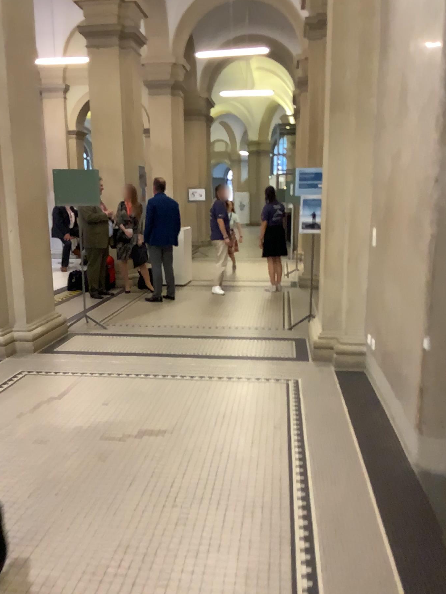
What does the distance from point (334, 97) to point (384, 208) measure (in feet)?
4.16

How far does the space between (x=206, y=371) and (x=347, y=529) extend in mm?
2335

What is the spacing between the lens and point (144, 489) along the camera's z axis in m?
2.68

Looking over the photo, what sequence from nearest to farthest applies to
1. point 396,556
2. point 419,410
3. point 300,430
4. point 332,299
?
point 396,556, point 419,410, point 300,430, point 332,299

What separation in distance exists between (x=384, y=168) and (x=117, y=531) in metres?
3.01

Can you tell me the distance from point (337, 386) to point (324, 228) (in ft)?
4.94

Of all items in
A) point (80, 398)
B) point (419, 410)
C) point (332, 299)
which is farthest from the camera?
point (332, 299)

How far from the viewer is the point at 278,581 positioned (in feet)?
6.70

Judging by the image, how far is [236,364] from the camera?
15.5 feet

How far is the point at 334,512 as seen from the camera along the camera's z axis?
2486 mm

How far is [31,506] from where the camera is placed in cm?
253

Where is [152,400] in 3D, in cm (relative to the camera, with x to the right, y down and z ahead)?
(-52, 77, 387)

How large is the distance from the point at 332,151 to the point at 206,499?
3238 millimetres

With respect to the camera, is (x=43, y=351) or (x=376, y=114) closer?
(x=376, y=114)

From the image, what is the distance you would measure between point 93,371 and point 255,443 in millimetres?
1880

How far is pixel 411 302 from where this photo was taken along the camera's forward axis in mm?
2896

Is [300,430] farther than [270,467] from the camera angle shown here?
Yes

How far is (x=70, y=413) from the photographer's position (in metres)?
3.62

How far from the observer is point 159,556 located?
2177mm

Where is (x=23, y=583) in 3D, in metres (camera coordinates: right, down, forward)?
(-0.77, 1.11, 2.02)

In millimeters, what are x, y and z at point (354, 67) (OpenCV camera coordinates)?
(1083, -1887, 4306)

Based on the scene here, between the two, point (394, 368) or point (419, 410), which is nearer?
point (419, 410)

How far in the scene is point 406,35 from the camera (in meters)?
3.25
